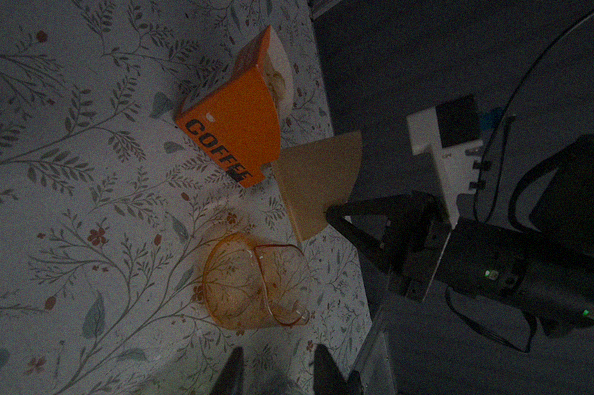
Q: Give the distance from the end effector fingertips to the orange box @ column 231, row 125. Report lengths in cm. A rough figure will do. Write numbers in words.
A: Twenty centimetres.
